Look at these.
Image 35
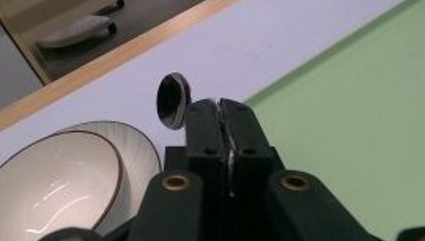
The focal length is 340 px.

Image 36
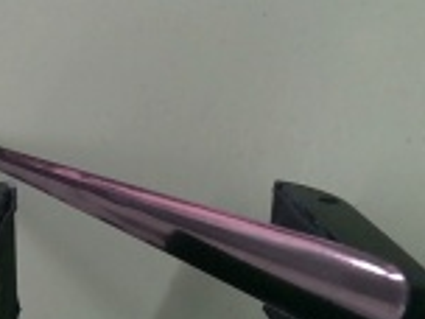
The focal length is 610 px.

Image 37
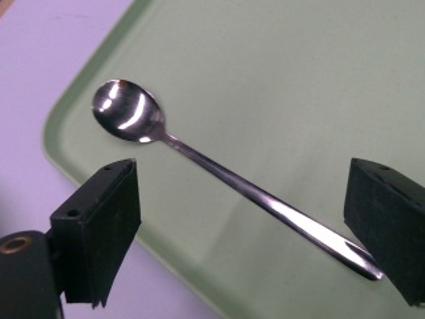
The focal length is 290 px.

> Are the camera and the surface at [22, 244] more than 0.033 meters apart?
Yes.
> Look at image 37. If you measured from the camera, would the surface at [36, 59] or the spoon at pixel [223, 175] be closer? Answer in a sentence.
The nearer one is the spoon at pixel [223, 175].
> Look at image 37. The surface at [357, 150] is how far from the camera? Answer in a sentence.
The surface at [357, 150] sits about 0.135 meters away.
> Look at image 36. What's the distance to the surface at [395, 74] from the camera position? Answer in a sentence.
It's roughly 0.140 meters from the lens.
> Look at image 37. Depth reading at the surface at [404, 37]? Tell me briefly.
About 0.146 meters from the camera.
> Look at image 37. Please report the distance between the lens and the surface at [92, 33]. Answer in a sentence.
The surface at [92, 33] sits about 0.249 meters away.
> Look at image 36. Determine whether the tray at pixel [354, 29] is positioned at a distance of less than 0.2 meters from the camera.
Yes.
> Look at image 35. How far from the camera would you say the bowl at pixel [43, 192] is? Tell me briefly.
About 0.266 meters from the camera.
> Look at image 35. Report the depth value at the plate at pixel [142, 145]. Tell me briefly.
Estimated at 0.304 meters.
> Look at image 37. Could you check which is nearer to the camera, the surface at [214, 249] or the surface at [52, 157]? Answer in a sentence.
The surface at [214, 249] is closer to the camera.
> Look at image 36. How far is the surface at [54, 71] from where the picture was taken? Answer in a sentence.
That's 0.171 meters.
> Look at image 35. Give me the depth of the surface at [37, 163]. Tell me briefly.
0.262 meters or so.
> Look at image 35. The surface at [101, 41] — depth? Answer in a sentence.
Its depth is about 1.809 meters.
